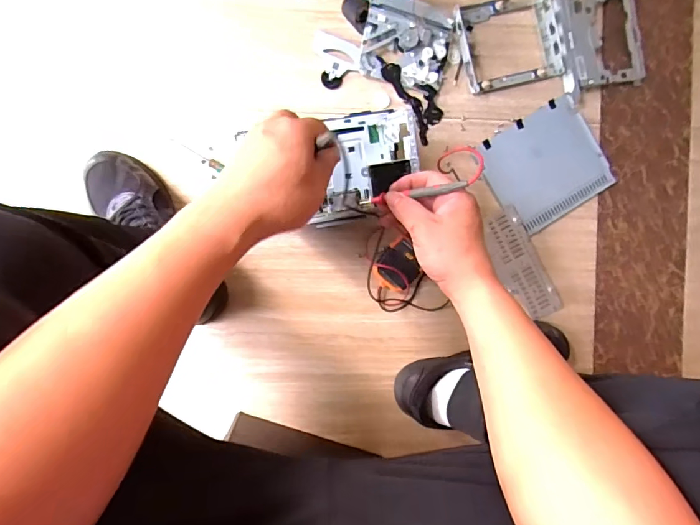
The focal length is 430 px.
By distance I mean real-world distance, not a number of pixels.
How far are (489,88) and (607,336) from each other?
42.9 centimetres

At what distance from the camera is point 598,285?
0.68 metres

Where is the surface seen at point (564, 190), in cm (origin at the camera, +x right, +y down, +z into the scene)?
(32.8, -11.1, 66.1)

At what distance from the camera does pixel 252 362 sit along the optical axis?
2.106ft

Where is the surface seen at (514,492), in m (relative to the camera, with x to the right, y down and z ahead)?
(0.114, 0.160, 0.300)

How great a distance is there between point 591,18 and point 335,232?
19.53 inches

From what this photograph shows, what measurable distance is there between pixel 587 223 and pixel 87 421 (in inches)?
27.30

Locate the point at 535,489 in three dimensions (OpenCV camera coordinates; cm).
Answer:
(12.3, 15.1, 28.8)

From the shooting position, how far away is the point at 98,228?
0.41 m

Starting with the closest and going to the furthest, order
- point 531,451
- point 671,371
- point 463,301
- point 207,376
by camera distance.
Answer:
point 531,451, point 463,301, point 207,376, point 671,371

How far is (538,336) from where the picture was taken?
34.1 centimetres

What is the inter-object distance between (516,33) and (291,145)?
52.3 centimetres

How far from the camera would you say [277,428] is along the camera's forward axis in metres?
0.64

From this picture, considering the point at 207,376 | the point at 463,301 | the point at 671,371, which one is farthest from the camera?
the point at 671,371

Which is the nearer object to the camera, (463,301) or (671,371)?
(463,301)

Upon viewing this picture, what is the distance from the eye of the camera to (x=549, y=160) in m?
0.66

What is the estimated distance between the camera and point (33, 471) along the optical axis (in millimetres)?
180

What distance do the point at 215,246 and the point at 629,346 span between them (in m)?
0.70

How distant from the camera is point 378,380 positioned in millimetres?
654

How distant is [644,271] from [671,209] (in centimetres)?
10.5

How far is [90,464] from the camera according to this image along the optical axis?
0.20 metres

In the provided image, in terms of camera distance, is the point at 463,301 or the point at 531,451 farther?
the point at 463,301
